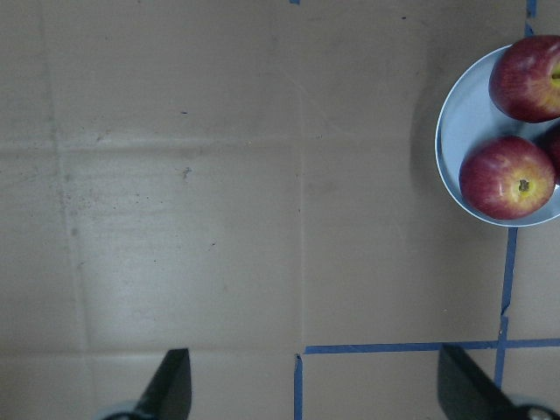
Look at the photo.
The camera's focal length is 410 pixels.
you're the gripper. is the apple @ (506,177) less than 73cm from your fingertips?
yes
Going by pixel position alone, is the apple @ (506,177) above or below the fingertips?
above
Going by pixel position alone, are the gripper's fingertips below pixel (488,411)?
no
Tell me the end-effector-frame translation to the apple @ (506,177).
18.9cm to the right; 6.7cm up; 21.7cm forward
